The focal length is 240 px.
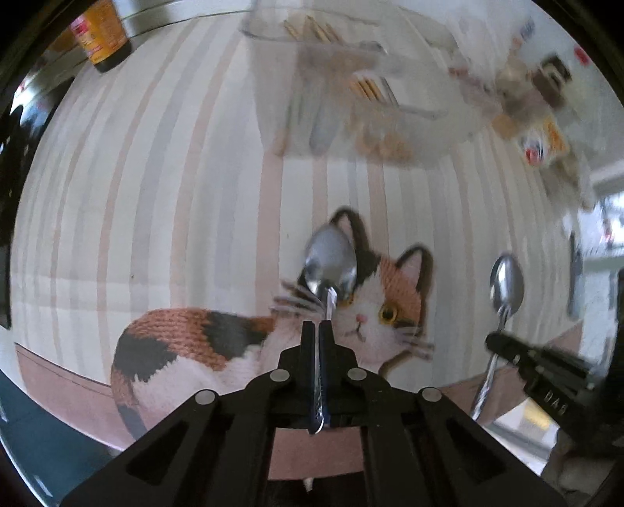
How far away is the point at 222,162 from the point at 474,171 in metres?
0.251

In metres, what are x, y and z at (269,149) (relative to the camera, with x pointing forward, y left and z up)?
(0.175, 0.034, 0.094)

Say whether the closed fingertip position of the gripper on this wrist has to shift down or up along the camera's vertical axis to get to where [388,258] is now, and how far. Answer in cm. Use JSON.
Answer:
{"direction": "up", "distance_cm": 4.0}

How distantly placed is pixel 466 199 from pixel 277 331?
0.214 meters

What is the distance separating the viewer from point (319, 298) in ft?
0.544

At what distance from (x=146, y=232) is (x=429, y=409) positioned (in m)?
0.209

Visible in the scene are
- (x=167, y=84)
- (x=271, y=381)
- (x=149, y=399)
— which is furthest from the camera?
(x=167, y=84)

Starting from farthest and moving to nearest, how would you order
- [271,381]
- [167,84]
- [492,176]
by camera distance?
[492,176]
[167,84]
[271,381]

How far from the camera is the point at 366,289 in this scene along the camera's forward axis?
17.6cm

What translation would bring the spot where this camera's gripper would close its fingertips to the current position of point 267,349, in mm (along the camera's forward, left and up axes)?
(31, 31, -25)

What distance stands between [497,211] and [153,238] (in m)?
0.339

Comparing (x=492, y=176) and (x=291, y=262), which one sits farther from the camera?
(x=492, y=176)

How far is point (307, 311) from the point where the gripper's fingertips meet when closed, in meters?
0.037

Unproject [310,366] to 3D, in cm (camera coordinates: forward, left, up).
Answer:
(8.8, 0.0, -4.0)

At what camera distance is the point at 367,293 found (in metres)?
0.175

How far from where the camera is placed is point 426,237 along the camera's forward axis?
0.187 metres

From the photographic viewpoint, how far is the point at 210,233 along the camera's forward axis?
0.165 metres

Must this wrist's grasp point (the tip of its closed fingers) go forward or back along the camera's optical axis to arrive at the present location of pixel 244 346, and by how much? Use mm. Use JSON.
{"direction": "forward", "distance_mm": 30}

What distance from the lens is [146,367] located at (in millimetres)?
148

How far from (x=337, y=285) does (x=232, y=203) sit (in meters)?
0.098

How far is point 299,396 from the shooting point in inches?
2.89

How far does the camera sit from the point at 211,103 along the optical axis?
171 mm

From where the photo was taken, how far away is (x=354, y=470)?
16.4 cm

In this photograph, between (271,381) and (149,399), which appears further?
(149,399)

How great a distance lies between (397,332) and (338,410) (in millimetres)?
124

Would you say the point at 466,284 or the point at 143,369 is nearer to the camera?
the point at 143,369

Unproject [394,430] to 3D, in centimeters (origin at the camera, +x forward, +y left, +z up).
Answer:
(5.2, -2.3, -4.6)
